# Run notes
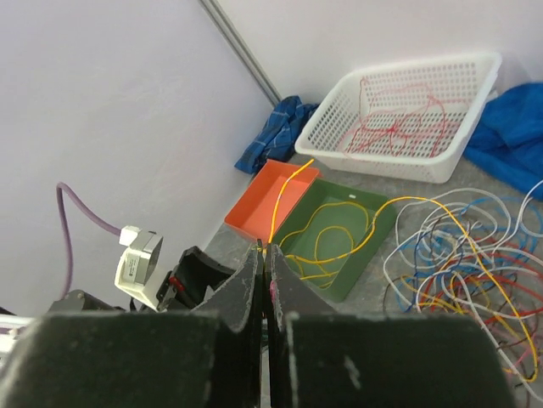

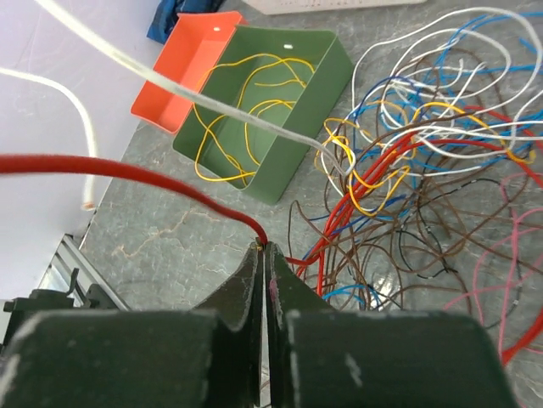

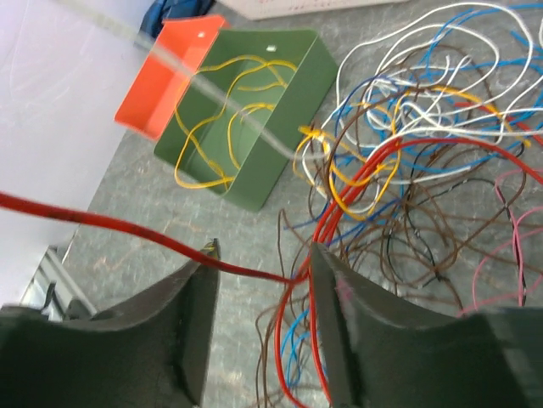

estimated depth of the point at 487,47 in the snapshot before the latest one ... 31.1 cm
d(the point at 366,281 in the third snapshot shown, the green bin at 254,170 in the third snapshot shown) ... 25.9 cm
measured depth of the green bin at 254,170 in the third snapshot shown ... 34.6 cm
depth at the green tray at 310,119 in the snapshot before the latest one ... 37.5 cm
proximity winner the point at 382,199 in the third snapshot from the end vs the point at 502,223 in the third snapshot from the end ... the point at 502,223 in the third snapshot from the end
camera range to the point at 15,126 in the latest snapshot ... 60.7 cm
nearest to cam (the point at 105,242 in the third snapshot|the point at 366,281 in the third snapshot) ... the point at 366,281 in the third snapshot
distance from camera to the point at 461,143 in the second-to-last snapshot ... 28.6 cm
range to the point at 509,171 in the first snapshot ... 52.6 cm
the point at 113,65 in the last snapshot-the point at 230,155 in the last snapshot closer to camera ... the point at 230,155 in the last snapshot
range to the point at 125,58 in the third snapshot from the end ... 75.4 cm
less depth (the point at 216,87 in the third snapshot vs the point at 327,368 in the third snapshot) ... the point at 327,368 in the third snapshot
